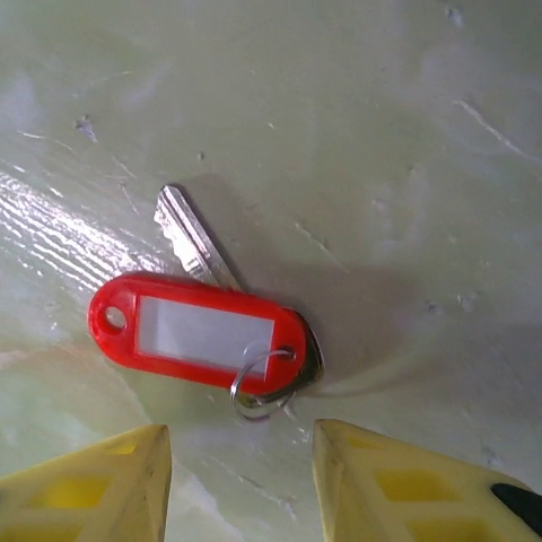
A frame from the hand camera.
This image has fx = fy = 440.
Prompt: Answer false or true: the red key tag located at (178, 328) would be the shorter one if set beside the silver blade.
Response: false

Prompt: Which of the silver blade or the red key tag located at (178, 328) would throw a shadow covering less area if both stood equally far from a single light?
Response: the silver blade

